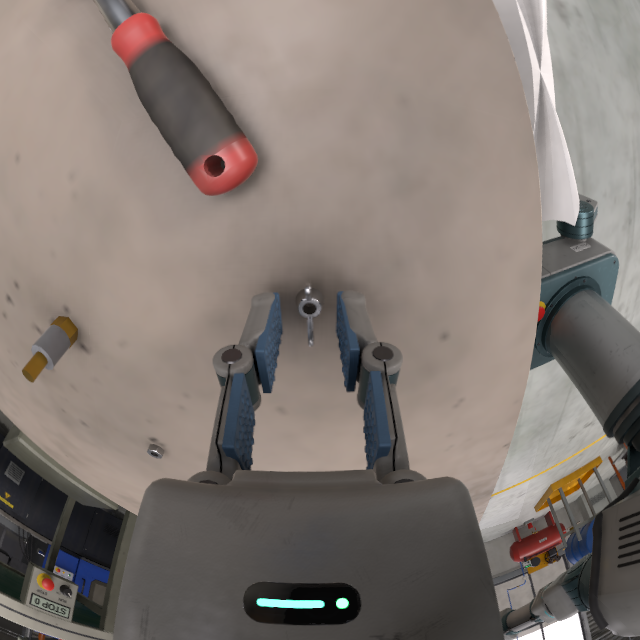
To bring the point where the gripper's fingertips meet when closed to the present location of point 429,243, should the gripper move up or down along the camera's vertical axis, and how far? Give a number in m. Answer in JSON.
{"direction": "up", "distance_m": 0.045}

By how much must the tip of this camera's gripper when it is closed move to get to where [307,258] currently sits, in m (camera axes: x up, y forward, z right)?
(0.036, 0.011, -0.001)

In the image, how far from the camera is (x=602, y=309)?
1.114 ft

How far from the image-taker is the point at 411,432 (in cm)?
24.1

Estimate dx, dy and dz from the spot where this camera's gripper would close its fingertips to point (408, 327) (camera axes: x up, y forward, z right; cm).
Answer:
(0.0, 3.8, 5.9)

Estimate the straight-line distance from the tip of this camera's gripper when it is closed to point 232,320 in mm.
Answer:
56

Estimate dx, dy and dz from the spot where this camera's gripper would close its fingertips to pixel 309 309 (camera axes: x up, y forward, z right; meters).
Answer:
(0.010, 0.025, 0.000)

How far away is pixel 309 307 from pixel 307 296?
0.024 m

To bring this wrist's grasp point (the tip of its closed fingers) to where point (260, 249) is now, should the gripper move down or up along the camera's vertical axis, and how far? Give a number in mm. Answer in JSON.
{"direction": "up", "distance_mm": 40}

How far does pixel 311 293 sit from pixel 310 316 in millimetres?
19

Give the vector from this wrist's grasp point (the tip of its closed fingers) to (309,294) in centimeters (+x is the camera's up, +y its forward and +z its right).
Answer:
(1.6, 0.2, 0.0)

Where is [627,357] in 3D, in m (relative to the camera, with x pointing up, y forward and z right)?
(-0.056, 0.263, 0.460)

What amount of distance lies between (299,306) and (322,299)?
0.013 m

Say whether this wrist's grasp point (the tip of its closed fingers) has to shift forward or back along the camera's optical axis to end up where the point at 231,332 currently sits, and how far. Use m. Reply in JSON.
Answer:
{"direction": "forward", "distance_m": 0.037}

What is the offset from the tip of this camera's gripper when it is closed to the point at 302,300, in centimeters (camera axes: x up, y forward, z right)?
(1.5, 1.6, -0.4)

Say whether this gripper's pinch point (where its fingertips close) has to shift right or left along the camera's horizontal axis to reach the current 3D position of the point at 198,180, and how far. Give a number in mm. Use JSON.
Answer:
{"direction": "left", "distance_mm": 44}

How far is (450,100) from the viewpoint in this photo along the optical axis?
0.101 metres

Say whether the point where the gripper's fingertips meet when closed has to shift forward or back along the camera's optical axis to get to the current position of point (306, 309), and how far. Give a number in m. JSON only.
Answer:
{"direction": "forward", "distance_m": 0.024}

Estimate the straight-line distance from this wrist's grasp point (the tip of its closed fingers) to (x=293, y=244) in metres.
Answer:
0.044

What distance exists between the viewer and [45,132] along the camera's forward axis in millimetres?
90
